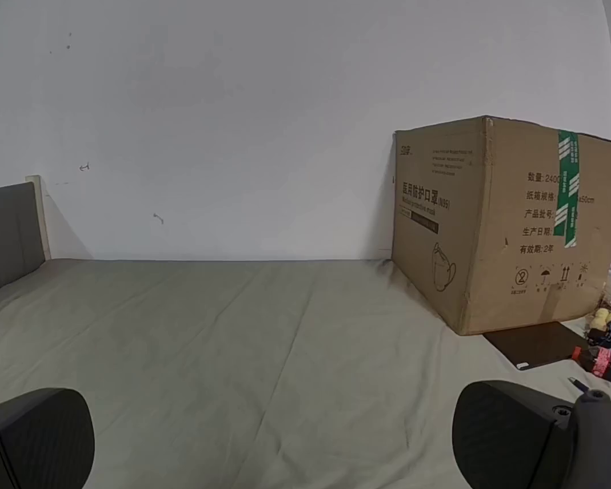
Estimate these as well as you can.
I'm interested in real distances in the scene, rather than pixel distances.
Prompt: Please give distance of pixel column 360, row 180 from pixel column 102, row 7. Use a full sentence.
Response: The Euclidean distance from pixel column 360, row 180 to pixel column 102, row 7 measures 1.294 m.

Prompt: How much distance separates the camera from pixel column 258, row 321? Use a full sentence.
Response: The image puts pixel column 258, row 321 at a depth of 0.763 m.

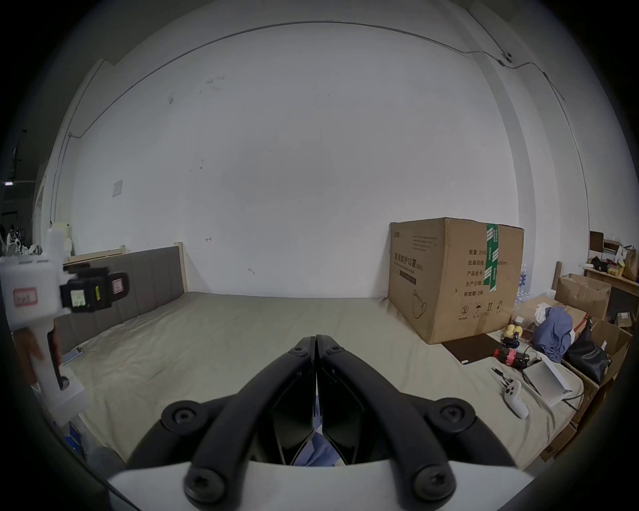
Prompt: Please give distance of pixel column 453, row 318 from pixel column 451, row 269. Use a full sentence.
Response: The Euclidean distance from pixel column 453, row 318 to pixel column 451, row 269 measures 0.204 m.

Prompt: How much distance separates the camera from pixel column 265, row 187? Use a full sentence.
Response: The image puts pixel column 265, row 187 at a depth of 1.143 m.

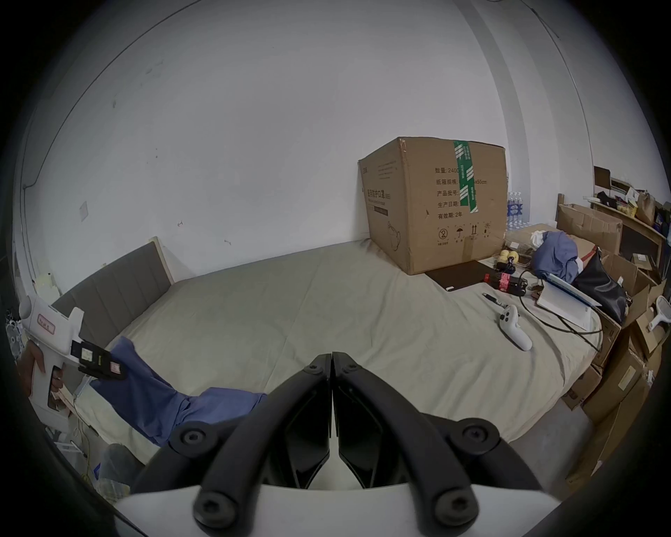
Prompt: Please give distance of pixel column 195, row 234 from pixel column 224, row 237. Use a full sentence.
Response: The Euclidean distance from pixel column 195, row 234 to pixel column 224, row 237 measures 0.228 m.

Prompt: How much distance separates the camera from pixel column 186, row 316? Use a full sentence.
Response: The image puts pixel column 186, row 316 at a depth of 0.682 m.

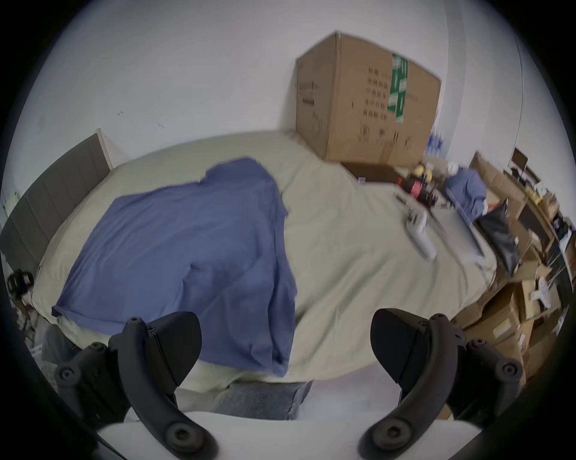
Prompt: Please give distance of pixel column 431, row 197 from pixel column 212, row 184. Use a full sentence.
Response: The Euclidean distance from pixel column 431, row 197 to pixel column 212, row 184 measures 0.720 m.

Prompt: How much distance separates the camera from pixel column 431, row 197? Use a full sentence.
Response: The image puts pixel column 431, row 197 at a depth of 0.446 m.

